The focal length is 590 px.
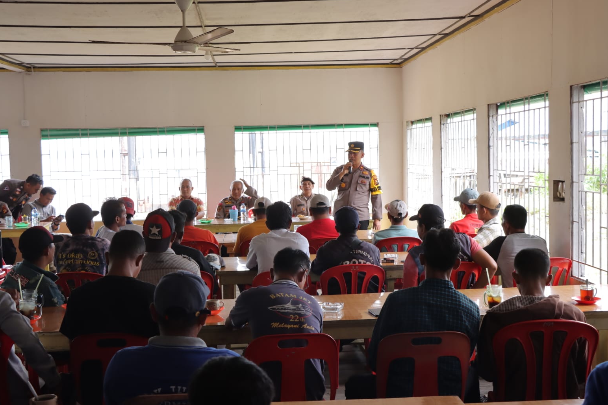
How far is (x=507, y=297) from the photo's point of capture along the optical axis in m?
3.37

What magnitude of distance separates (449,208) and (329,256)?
4.53 m

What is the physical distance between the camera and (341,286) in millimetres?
3915

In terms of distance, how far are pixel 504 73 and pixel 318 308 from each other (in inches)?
170

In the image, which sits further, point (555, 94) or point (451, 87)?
point (451, 87)

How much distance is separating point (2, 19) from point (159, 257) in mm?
4284

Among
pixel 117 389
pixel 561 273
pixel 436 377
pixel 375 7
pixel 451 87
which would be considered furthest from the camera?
pixel 451 87

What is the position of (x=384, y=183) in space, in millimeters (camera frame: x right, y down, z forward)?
(1441, -343, 10468)

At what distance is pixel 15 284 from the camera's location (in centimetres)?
324

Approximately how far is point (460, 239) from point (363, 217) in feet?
12.3

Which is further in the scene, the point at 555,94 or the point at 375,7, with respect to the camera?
the point at 375,7

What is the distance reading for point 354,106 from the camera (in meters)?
10.2

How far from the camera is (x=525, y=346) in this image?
238 cm

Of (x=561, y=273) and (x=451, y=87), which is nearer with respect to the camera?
(x=561, y=273)

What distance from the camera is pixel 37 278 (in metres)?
3.27

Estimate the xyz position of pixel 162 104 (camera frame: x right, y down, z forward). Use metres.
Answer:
(-2.41, -1.67, 9.99)

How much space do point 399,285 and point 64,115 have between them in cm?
732

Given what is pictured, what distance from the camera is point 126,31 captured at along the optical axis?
6843mm

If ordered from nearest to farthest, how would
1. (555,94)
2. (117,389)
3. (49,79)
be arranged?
(117,389) → (555,94) → (49,79)

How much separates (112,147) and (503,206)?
673 centimetres

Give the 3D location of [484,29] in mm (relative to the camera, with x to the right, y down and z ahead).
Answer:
(2002, -1917, 6510)

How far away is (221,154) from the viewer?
1014 cm

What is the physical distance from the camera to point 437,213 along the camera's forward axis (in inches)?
152
